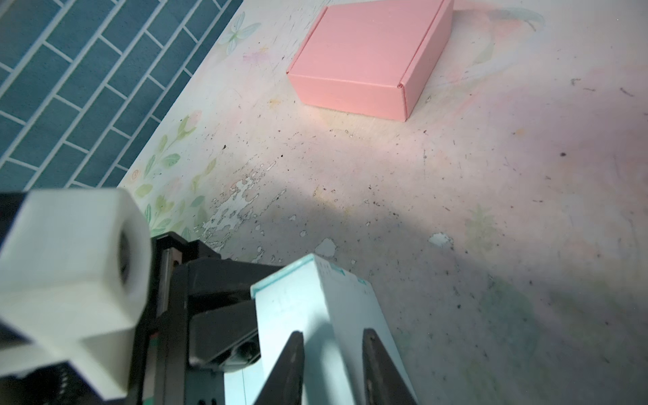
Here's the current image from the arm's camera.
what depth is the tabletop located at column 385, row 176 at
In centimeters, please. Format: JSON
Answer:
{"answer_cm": 22.5}
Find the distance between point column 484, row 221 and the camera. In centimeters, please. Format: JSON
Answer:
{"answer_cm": 17.8}
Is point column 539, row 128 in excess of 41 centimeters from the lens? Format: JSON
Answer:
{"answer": false}
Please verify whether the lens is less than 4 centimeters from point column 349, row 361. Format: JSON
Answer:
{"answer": false}
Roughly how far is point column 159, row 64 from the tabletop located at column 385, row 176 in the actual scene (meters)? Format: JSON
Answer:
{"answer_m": 0.561}
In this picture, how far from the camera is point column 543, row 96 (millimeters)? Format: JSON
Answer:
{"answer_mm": 190}
